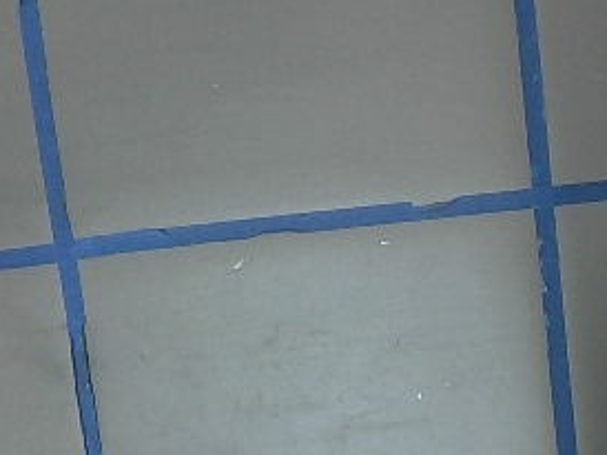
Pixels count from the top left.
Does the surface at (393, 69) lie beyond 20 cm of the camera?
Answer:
Yes
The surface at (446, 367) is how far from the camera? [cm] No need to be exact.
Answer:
The depth is 51 cm.
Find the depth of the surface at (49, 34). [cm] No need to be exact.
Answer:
It's about 54 cm away.
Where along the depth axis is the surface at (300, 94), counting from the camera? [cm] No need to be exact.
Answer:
Close to 51 cm.
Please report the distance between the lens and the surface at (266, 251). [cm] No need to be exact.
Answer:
Estimated at 52 cm.
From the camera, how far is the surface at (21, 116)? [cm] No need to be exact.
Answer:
54 cm from the camera.
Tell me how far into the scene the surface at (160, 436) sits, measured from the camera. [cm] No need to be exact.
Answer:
The surface at (160, 436) sits about 54 cm away.
